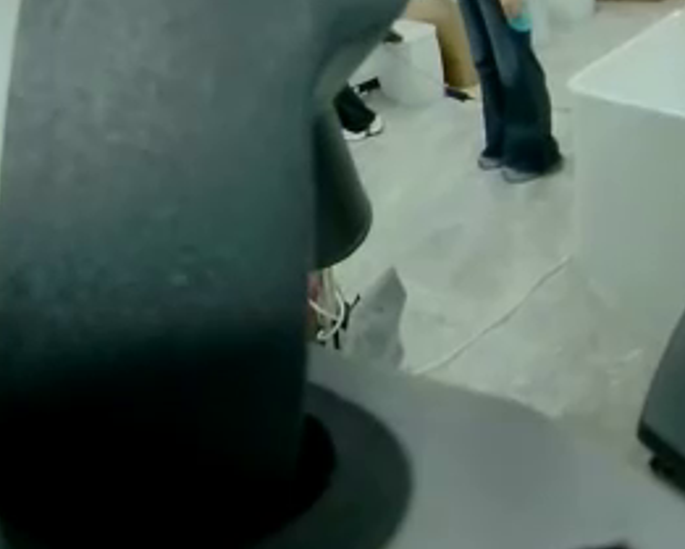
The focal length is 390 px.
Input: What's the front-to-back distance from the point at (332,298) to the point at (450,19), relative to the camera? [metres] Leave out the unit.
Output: 1.53
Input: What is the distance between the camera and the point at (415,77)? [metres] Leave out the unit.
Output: 2.53
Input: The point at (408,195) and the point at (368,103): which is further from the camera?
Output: point at (368,103)
